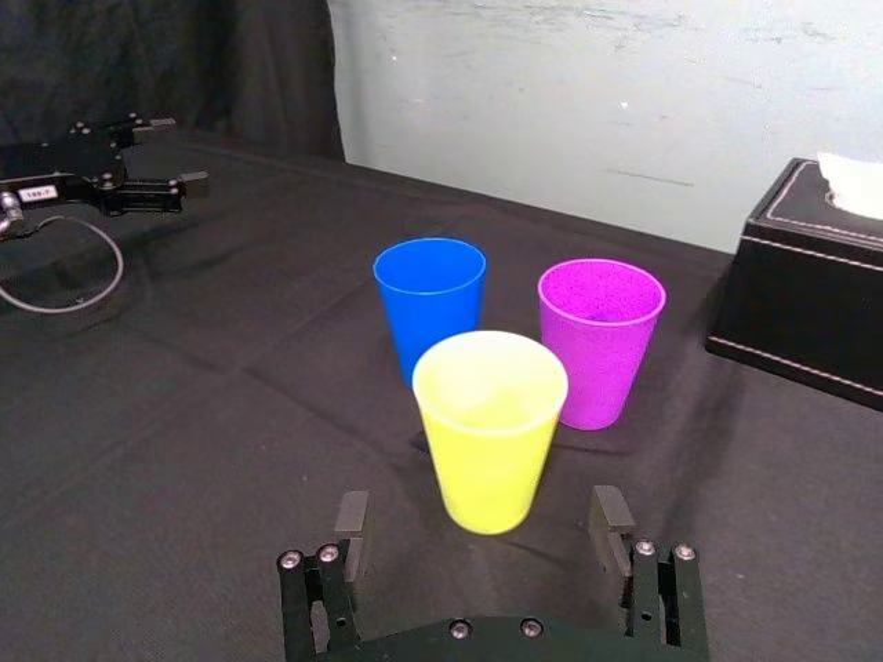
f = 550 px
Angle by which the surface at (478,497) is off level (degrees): 81
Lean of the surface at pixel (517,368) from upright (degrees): 8
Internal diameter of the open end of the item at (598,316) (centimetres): 6.0
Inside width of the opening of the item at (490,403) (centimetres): 6.0
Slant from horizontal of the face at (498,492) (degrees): 81
